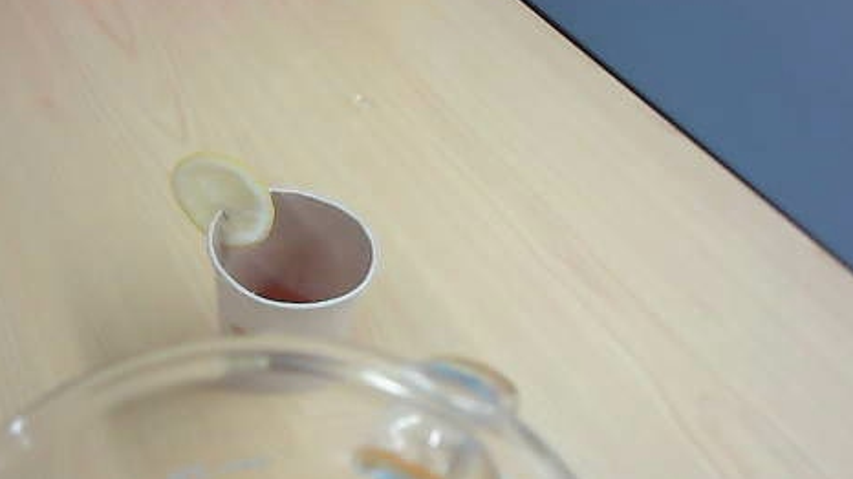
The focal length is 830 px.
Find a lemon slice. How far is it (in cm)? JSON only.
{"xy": [211, 187], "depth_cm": 36.9}
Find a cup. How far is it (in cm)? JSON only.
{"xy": [301, 280], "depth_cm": 41.8}
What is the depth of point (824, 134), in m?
1.76
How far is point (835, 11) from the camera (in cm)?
165.9
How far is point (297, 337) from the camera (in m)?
0.36
